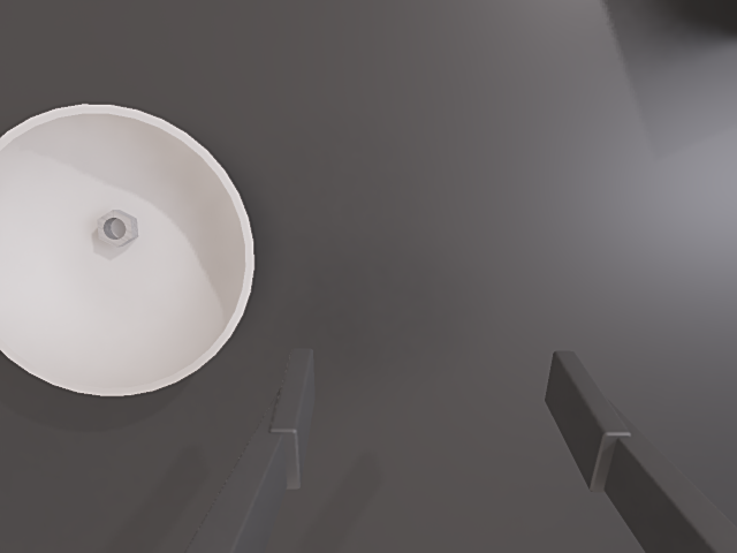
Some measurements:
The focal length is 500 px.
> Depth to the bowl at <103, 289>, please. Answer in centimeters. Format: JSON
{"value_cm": 20.8}
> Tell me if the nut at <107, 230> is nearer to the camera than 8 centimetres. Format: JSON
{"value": false}
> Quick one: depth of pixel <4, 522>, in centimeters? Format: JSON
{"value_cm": 22.2}
